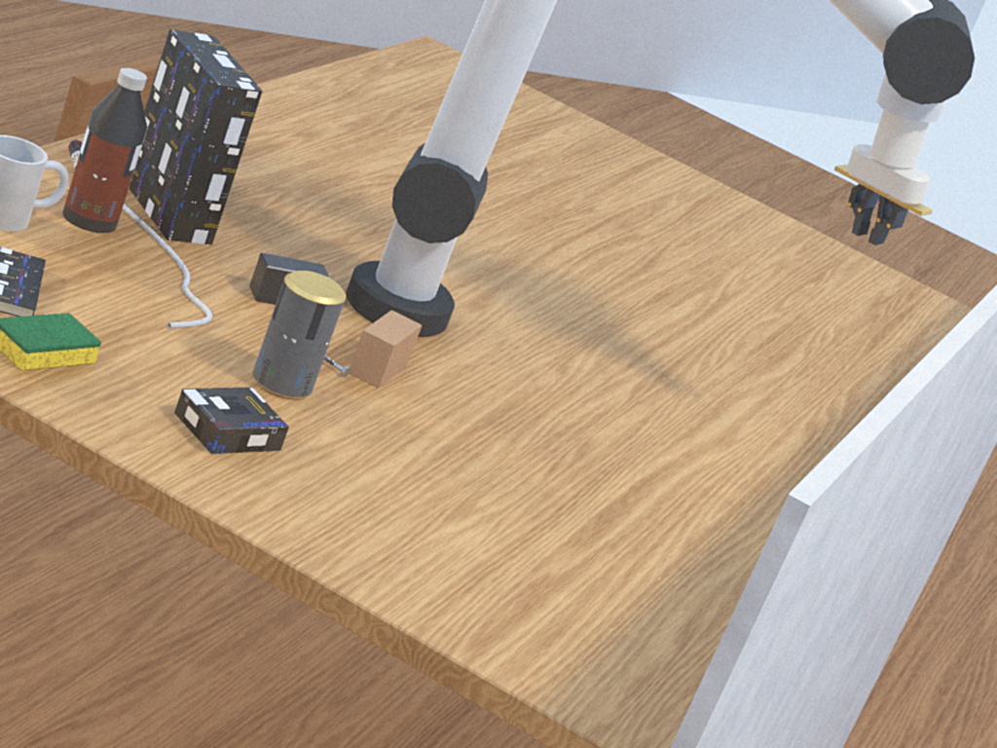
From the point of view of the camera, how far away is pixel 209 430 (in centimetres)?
224.4

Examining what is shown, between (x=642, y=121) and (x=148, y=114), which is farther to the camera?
(x=642, y=121)

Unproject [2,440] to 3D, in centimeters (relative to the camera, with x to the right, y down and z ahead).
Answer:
(-82.3, 11.1, 382.4)

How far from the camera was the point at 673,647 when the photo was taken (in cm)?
222.7

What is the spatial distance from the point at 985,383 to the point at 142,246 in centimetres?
102.8

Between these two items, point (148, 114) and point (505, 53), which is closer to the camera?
point (505, 53)

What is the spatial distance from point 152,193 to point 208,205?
0.081 meters

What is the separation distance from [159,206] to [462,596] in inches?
28.88

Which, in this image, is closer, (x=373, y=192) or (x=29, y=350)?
(x=29, y=350)

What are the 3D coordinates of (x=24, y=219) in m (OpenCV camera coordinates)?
(-0.521, -0.170, 2.533)

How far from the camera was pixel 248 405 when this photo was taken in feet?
7.531

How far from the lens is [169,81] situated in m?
2.665

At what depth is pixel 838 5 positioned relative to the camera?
246.5 cm

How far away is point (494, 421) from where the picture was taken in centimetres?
253.0

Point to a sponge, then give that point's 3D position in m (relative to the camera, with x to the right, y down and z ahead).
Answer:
[47,341], at (-0.445, -0.032, 2.275)

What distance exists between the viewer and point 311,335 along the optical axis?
2.369m

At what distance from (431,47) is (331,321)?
135.6 centimetres

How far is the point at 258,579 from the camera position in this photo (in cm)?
372.2
